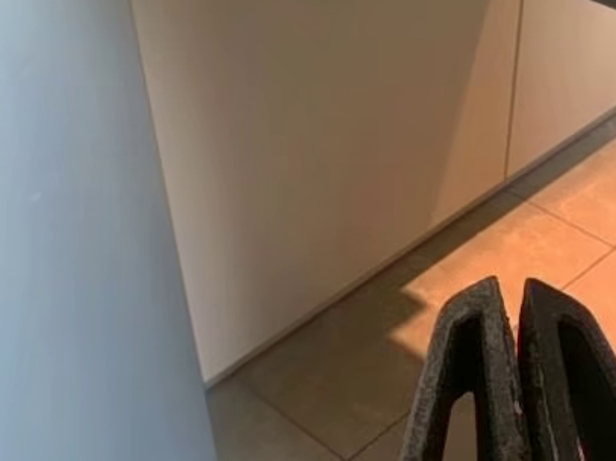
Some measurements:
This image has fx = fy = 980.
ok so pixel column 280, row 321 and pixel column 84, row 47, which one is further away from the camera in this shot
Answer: pixel column 280, row 321
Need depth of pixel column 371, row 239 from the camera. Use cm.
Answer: 127.9
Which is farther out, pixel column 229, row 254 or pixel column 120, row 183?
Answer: pixel column 229, row 254
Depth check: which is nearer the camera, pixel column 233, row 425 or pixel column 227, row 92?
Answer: pixel column 227, row 92
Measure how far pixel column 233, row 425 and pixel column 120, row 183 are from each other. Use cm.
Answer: 47.5
